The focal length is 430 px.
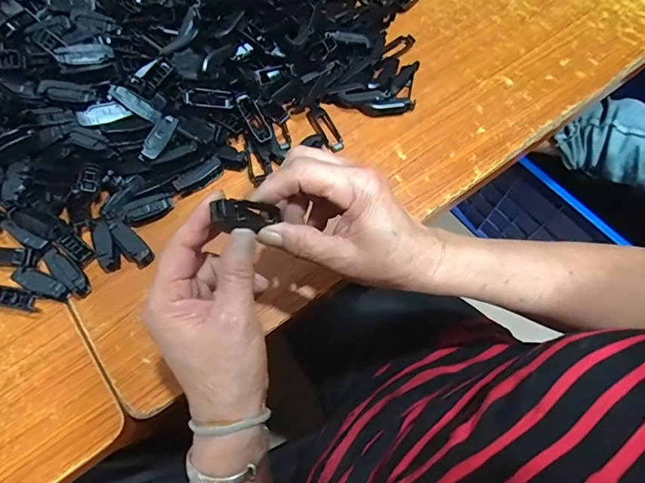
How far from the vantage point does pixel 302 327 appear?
0.495 meters

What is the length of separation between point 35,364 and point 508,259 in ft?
1.257

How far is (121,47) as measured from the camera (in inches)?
17.50

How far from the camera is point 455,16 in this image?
20.13 inches

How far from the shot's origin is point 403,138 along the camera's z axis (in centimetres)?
44.5

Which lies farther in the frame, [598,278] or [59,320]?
[59,320]

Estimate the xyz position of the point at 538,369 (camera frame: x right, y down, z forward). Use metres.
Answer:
(0.122, 0.072, 0.242)

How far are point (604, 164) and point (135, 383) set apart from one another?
73.8 cm

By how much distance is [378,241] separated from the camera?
10.80 inches

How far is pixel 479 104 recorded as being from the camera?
0.460m

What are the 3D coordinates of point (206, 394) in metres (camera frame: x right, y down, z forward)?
(-0.069, 0.091, 0.253)

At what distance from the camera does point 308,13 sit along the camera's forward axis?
0.469 metres

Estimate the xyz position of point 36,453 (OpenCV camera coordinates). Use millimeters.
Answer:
(-219, 163, 328)

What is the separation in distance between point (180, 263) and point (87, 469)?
0.638 ft

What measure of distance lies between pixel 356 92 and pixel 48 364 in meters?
0.380

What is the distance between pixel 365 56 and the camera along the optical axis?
0.467m

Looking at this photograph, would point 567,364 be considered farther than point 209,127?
No

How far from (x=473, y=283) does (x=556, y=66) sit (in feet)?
1.088

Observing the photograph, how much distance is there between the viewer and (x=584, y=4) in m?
0.515

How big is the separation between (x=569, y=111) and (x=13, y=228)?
559 mm

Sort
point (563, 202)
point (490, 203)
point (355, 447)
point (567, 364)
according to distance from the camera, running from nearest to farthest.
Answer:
1. point (567, 364)
2. point (355, 447)
3. point (563, 202)
4. point (490, 203)

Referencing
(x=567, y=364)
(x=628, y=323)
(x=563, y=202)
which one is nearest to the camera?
(x=567, y=364)

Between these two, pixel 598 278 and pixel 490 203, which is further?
pixel 490 203
